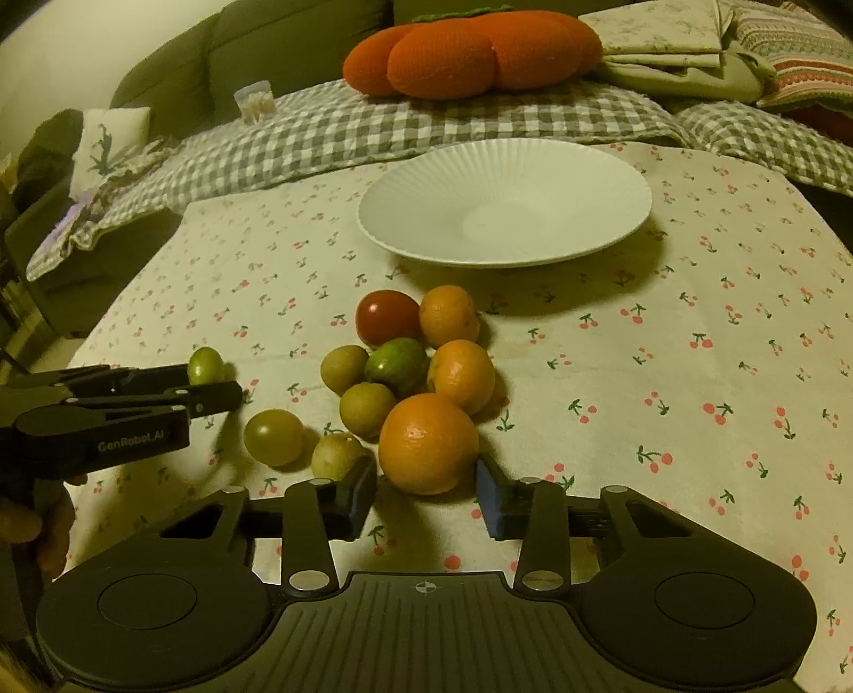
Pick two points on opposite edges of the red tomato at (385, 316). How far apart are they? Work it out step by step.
Actual span: about 3.6 cm
Endpoints: (355, 323), (418, 310)
Apparent span = sqrt((418 - 355)^2 + (323 - 310)^2) = 64 px
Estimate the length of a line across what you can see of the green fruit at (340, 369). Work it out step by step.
Actual span: about 2.7 cm
Endpoints: (323, 381), (367, 352)
Apparent span = sqrt((367 - 323)^2 + (381 - 352)^2) = 53 px
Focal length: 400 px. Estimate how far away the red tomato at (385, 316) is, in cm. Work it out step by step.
Distance from the camera = focal length * actual span / apparent span = 400 * 3.6 / 64 = 22.5 cm
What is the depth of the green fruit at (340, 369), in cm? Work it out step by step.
Distance from the camera = focal length * actual span / apparent span = 400 * 2.7 / 53 = 20.4 cm
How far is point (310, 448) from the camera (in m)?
0.19
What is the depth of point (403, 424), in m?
0.15
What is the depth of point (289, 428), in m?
0.18
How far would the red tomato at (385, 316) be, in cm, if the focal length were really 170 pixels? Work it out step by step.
Distance from the camera = focal length * actual span / apparent span = 170 * 3.6 / 64 = 9.6 cm
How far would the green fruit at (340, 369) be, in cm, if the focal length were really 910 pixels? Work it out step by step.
Distance from the camera = focal length * actual span / apparent span = 910 * 2.7 / 53 = 46.4 cm
